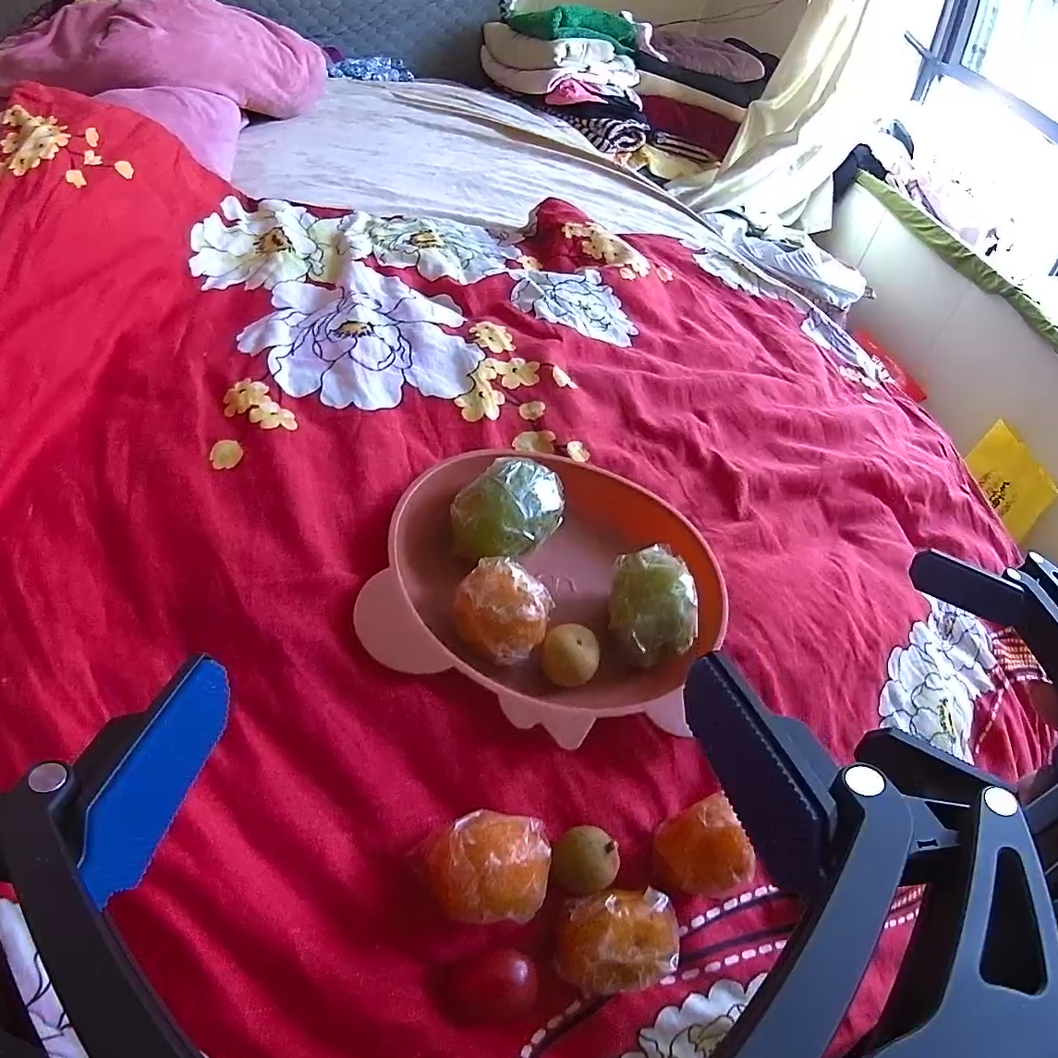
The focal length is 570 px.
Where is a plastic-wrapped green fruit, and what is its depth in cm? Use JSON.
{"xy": [512, 504], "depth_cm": 24.6}
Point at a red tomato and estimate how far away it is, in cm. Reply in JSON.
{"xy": [487, 989], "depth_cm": 13.6}
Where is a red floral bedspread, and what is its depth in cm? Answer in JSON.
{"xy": [148, 405], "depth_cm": 27.4}
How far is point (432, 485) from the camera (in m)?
0.266
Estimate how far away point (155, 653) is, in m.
0.197
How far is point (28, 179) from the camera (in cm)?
22.4
